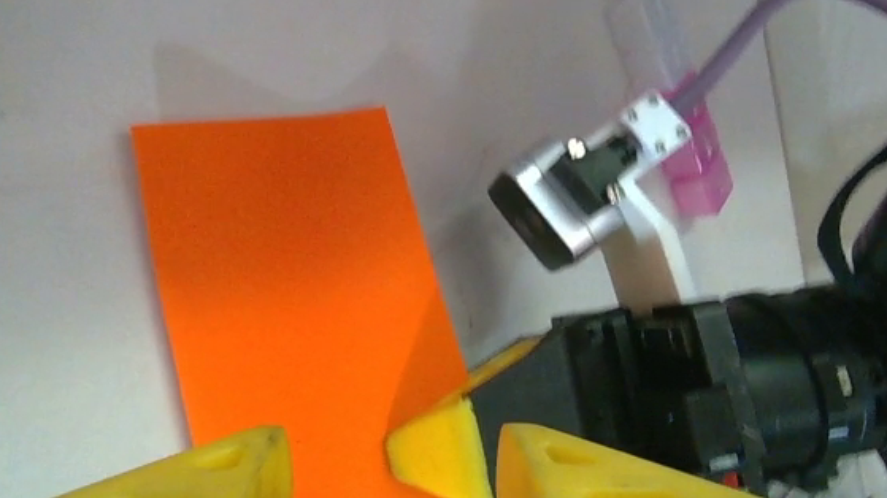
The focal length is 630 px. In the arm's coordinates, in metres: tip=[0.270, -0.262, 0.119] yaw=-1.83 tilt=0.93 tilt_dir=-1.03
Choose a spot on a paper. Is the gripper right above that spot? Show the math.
Paper: pixel (287, 275)
Spot straight below the gripper: (136, 401)
Offset right in the picture ≈ 0.046 m
Offset up in the picture ≈ 0.037 m
Picture right, in the arm's axes = (cos(yaw), sin(yaw)) = (cos(-1.83), sin(-1.83)) = (-0.256, -0.967)
Picture up, in the arm's axes = (-sin(yaw), cos(yaw)) = (0.967, -0.256)
Move = offset right × picture right + offset up × picture up = 0.046 × (-0.256, -0.967) + 0.037 × (0.967, -0.256) = (0.024, -0.054) m
New position = tip + move = (0.270, -0.262) + (0.024, -0.054) = (0.294, -0.316) m
Length of the move = √(0.024² + (-0.054)²) = 0.059 m
Lined up (within 0.02 m)? 0.059 ≥ 0.02, so no
